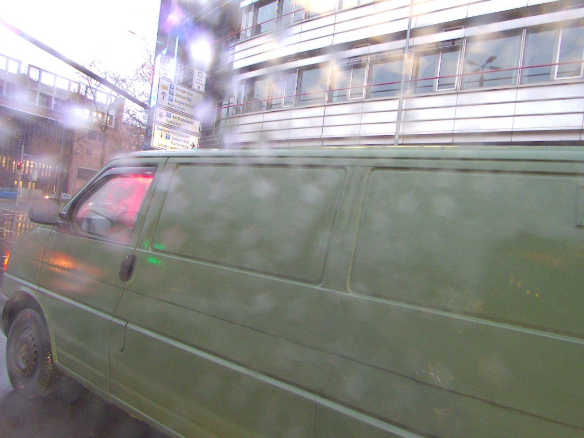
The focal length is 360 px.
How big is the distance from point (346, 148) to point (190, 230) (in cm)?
92

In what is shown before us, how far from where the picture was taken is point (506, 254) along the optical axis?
1233 millimetres

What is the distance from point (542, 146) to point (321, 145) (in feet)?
2.95

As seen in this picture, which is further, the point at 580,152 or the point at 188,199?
the point at 188,199

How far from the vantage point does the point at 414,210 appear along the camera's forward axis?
1253 mm

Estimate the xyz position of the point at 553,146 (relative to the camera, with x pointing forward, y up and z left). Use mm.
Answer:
(1284, 250, -941)

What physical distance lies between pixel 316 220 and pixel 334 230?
119mm

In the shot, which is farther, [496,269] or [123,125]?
[123,125]

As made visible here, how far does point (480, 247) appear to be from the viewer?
115 cm

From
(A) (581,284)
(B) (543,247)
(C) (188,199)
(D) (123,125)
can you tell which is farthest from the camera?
(D) (123,125)

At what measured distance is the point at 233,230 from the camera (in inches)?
64.8

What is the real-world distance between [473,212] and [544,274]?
14.5 inches

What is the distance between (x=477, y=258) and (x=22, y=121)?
6826 centimetres

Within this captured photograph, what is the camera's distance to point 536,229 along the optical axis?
122 centimetres

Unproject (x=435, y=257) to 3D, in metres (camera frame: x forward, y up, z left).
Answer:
(1.32, -0.14, -0.53)

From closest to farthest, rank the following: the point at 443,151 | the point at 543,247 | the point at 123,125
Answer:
1. the point at 543,247
2. the point at 443,151
3. the point at 123,125

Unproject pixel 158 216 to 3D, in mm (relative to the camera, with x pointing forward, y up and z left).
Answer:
(2115, 11, 777)

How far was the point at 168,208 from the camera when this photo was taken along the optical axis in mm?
2085

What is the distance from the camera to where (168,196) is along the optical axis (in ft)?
6.91

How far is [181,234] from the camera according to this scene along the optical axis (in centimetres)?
197

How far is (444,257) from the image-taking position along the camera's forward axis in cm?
128

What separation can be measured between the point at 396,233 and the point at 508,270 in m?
0.39
